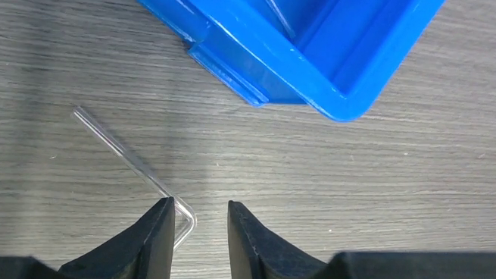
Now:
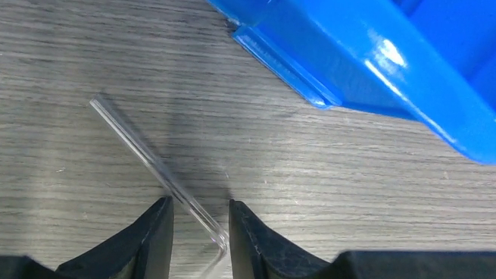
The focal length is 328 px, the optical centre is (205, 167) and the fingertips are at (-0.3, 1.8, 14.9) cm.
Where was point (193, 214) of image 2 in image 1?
[159, 192]
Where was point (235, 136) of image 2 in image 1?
[192, 128]
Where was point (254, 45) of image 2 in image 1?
[204, 59]
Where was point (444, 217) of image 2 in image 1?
[354, 190]
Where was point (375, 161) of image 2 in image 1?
[299, 147]
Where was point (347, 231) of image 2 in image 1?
[283, 203]
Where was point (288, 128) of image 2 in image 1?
[232, 122]
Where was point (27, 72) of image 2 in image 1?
[28, 78]
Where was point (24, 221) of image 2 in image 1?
[21, 201]
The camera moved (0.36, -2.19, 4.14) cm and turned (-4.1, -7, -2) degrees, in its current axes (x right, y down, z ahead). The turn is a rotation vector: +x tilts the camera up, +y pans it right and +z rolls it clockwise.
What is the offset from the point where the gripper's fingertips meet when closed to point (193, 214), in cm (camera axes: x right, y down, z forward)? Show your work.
In image 1: (159, 192)
Lens distortion: small
Corrected for the turn = (159, 192) rotated by (4.1, 7, 2) degrees = (199, 167)
Parallax in y = 167 - 214 = -47 px
Pixels from centre = 167 - 167 = 0 px
Depth = (focal length * move down - pixels from centre * move ahead) / parallax = (328 * (-2.19) - 0 * 4.14) / (-47) = (-718.32 - 0) / (-47) = -718.32 / (-47) = 15.3 cm
Right of the camera = (x - centre x) * depth / focal length = (193 - 205) * 15.3 / 328 = -0.6 cm
Down from the camera = (y - centre y) * depth / focal length = (214 - 167) * 15.3 / 328 = 2.2 cm
From the fingertips = (right, down, depth) - fingertips = (-0.6, 2.2, 15.3) - (-0.3, 1.8, 14.9) = (-0.3, 0.4, 0.4) cm
Would closing now pinch that exact spot? yes
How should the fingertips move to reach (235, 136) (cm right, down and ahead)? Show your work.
In image 1: (192, 128)
Lens distortion: small
Corrected for the turn = (192, 128) rotated by (4.1, 7, 2) degrees = (234, 104)
Parallax in y = 104 - 136 = -32 px
Pixels from centre = 104 - 167 = -63 px
Depth = (focal length * move down - pixels from centre * move ahead) / parallax = (328 * (-2.19) - (-63) * 4.14) / (-32) = (-718.32 - (-260.82)) / (-32) = -457.5 / (-32) = 14.3 cm
Right of the camera = (x - centre x) * depth / focal length = (235 - 205) * 14.3 / 328 = 1.3 cm
Down from the camera = (y - centre y) * depth / focal length = (136 - 167) * 14.3 / 328 = -1.4 cm
From the fingertips = (right, down, depth) - fingertips = (1.3, -1.4, 14.3) - (-0.3, 1.8, 14.9) = (1.6, -3.2, -0.6) cm
Would closing now pinch that exact spot? no
